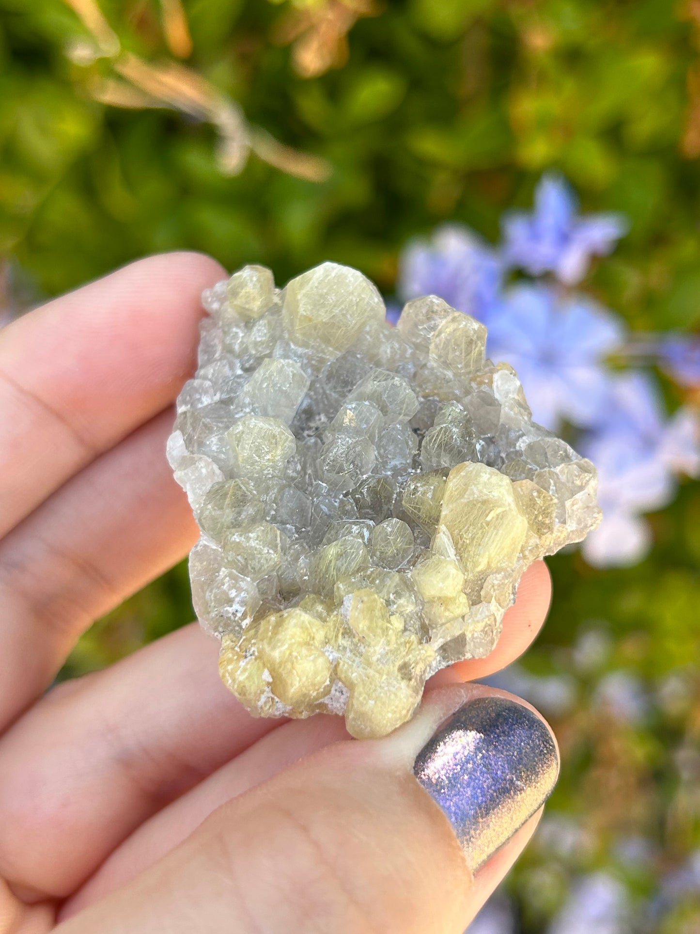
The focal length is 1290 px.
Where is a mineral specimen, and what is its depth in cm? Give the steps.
Location: (358, 494)
Edges: (325, 262), (396, 726)
Size in pixels = √((396 − 325)² + (726 − 262)²) = 469 px
Physical size ≈ 4.3 cm
Depth = focal length × physical size ÷ size in pixels = 1290 × 4.3 ÷ 469 = 11.8 cm
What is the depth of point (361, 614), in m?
0.110
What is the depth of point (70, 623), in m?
0.151
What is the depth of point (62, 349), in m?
0.139
